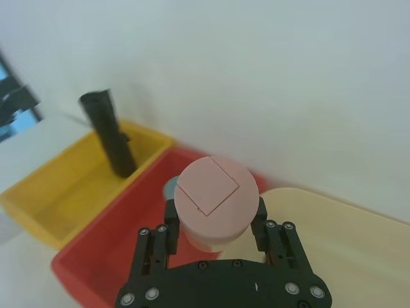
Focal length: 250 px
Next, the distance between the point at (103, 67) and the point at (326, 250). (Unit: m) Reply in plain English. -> Looks like 0.459 meters.
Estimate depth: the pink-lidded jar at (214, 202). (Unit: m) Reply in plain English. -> The depth is 0.152 meters.
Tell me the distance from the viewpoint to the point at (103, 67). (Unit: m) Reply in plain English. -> It's 0.446 meters away.
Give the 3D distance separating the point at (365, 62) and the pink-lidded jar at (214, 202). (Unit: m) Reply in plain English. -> Around 0.180 meters.
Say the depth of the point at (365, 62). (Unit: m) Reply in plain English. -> It's about 0.214 meters away.
